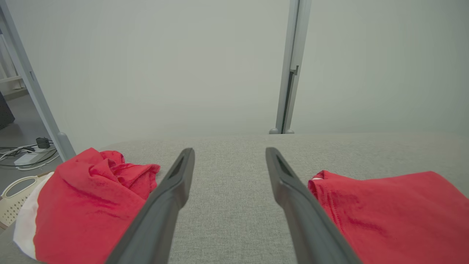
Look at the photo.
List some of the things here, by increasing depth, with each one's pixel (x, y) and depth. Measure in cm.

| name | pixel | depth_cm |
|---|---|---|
| red cloth | [421, 217] | 19.6 |
| red cloth | [90, 200] | 22.5 |
| black power adapter | [42, 143] | 112.7 |

